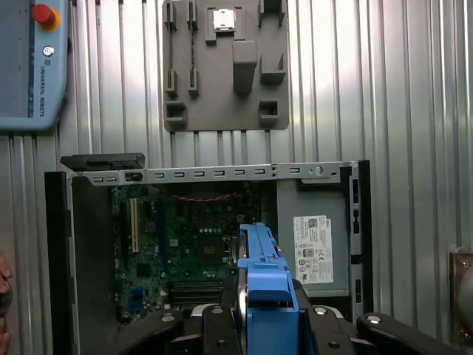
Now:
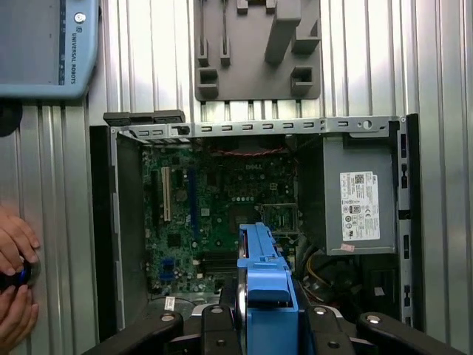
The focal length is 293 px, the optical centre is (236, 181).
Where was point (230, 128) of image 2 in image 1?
[183, 175]
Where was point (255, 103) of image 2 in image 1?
[224, 133]
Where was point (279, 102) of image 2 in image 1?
[248, 132]
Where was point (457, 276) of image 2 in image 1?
[426, 305]
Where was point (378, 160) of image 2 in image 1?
[331, 205]
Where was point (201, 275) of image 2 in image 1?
[168, 306]
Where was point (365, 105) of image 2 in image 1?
[334, 135]
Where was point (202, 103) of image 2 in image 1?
[172, 133]
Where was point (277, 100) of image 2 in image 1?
[246, 131]
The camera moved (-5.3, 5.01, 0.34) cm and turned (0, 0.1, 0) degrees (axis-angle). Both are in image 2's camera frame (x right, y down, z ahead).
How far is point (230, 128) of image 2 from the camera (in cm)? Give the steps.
In image 1: (183, 175)
Lens distortion: small
With the camera's turn undone = (183, 175) rotated by (0, -0.1, 0) degrees = (182, 175)
Parallax in x = 182 - 230 = -48 px
Pixels from centre = 182 - 236 = -54 px
Depth = (focal length * move right - pixels from centre * move ahead) / parallax = (293 * (-5.3) - (-54) * 0.34) / (-48) = (-1552.9 - (-18.36)) / (-48) = -1534.54 / (-48) = 32.0 cm
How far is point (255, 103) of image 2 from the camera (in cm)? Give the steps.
In image 1: (224, 133)
Lens distortion: small
With the camera's turn undone = (224, 133) rotated by (0, -0.1, 0) degrees = (223, 133)
Parallax in x = 223 - 255 = -32 px
Pixels from centre = 223 - 236 = -13 px
Depth = (focal length * move right - pixels from centre * move ahead) / parallax = (293 * (-5.3) - (-13) * 0.34) / (-32) = (-1552.9 - (-4.42)) / (-32) = -1548.48 / (-32) = 48.4 cm
